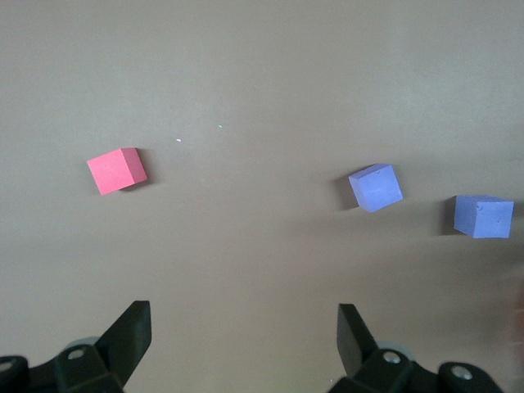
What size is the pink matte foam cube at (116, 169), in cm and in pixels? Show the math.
True size: about 7.8 cm
Endpoints: (94, 178), (140, 161)
Size in pixels = sqrt((140 - 94)^2 + (178 - 161)^2) = 49 px
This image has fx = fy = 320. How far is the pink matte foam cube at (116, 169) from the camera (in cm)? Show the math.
Distance = focal length * true size / size in pixels = 320 * 7.8 / 49 = 50.9 cm
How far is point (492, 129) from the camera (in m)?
0.556
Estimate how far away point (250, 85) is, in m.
0.540
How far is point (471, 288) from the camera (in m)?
0.608
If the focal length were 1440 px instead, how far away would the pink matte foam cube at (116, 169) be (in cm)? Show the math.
Distance = focal length * true size / size in pixels = 1440 * 7.8 / 49 = 229.2 cm
